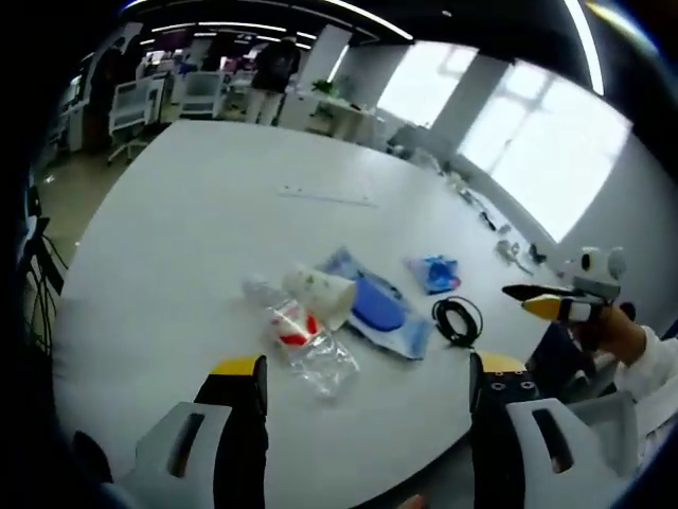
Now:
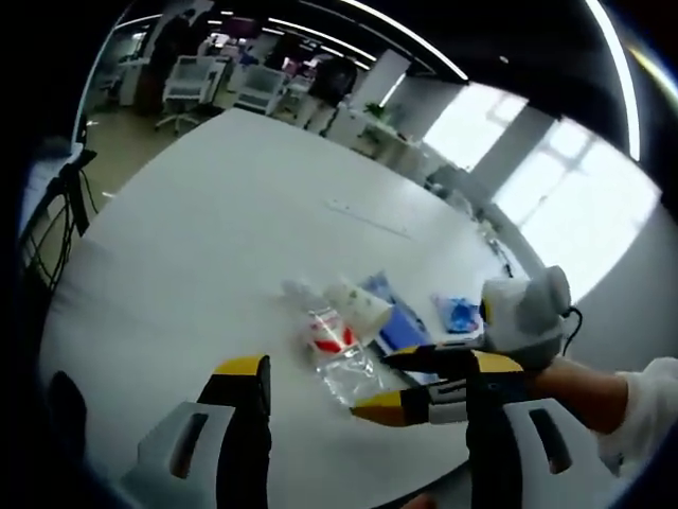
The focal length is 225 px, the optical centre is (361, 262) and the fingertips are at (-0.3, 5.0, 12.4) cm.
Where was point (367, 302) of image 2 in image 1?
[325, 285]
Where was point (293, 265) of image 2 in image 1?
[253, 263]
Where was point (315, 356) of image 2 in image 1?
[284, 351]
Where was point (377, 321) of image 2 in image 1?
[341, 302]
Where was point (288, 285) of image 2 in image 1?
[246, 285]
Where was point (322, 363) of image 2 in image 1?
[293, 356]
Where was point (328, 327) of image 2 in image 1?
[290, 319]
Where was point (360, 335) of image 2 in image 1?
[325, 320]
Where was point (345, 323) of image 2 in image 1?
[307, 311]
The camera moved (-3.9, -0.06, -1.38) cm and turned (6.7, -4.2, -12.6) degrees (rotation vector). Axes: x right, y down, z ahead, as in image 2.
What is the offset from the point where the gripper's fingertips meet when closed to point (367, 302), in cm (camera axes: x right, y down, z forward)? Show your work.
Same point in image 1: (325, 285)
Lens distortion: small
Corrected for the turn = (325, 285) rotated by (-6.7, 4.2, 12.6) degrees = (334, 305)
Shift in x = 334 − 367 = -33 px
Pixels from centre = 334 − 361 = -27 px
Depth = (focal length × move right − pixels from centre × move ahead) ÷ shift = (225 × (-3.9) − (-27) × (-1.38)) ÷ (-33) = (-877.5 − 37.26) ÷ (-33) = -914.76 ÷ (-33) = 27.7 cm
Right of the camera = (x − centre x) × depth ÷ focal length = (367 − 361) × 27.7 ÷ 225 = 0.7 cm
Down from the camera = (y − centre y) × depth ÷ focal length = (302 − 262) × 27.7 ÷ 225 = 4.9 cm
Offset = (right, down, depth) − fingertips = (0.7, 4.9, 27.7) − (-0.3, 5.0, 12.4) = (1.0, -0.1, 15.3) cm
If I closed now, would that point be between the fingertips? no
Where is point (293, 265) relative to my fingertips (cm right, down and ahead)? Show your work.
Same point in image 1: (253, 263)
Lens distortion: too large to triangulate
Depth by eye ≈ 34.2 cm
Right of the camera ≈ -10.6 cm
Down from the camera ≈ 0.5 cm
Offset = (right, down, depth) − fingertips = (-10.6, 0.5, 34.2) − (-0.3, 5.0, 12.4) = (-10.3, -4.5, 21.8) cm
If I closed now, would that point be between the fingertips? no
